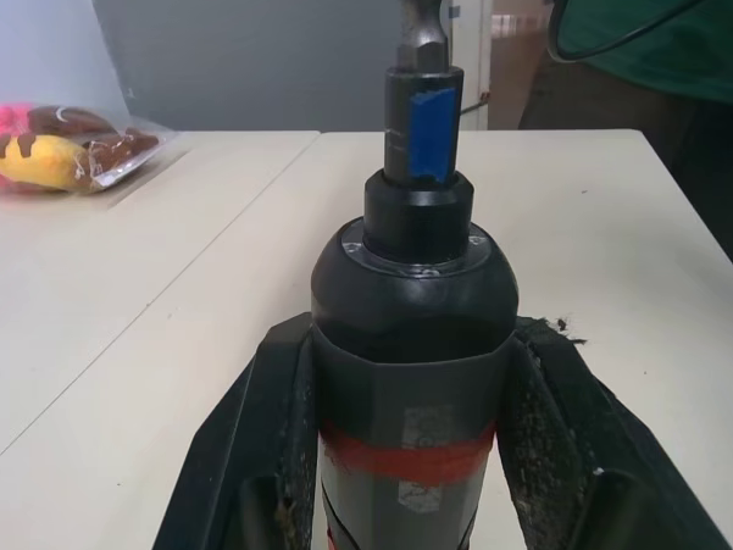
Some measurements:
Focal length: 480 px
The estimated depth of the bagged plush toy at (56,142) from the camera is 518 mm.
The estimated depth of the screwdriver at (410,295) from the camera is 68 mm.
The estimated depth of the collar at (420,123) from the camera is 66 mm.
